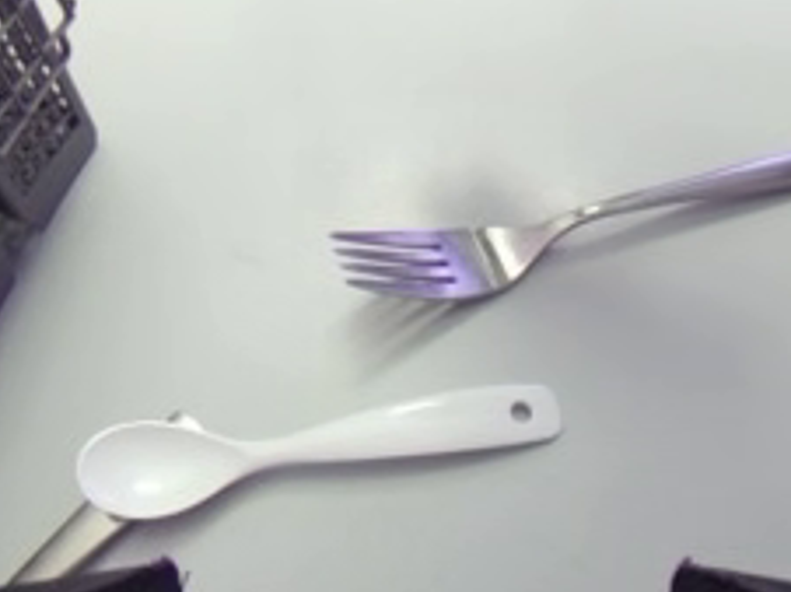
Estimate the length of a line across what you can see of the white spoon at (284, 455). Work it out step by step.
Real span ≈ 13.1 cm
Edge pixels: (77, 476), (558, 428)
Apparent span = √((558 - 77)² + (476 - 428)²) = 483 px
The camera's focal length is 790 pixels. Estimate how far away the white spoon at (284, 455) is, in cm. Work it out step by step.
Distance = focal length · real span / apparent span = 790 · 13.1 / 483 = 21.4 cm
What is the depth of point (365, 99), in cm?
26.8
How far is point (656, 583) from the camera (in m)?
0.199
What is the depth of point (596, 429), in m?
0.217
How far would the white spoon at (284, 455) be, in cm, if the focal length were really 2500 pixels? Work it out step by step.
Distance = focal length · real span / apparent span = 2500 · 13.1 / 483 = 67.8 cm
